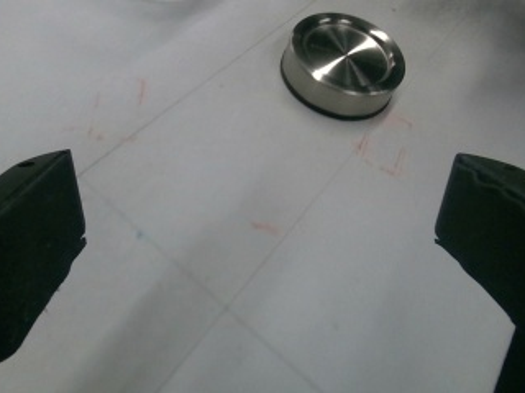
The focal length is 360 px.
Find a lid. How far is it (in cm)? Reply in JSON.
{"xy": [342, 64], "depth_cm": 20.6}
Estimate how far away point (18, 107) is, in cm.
18.2
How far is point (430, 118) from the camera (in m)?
0.22
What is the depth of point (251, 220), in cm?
17.0
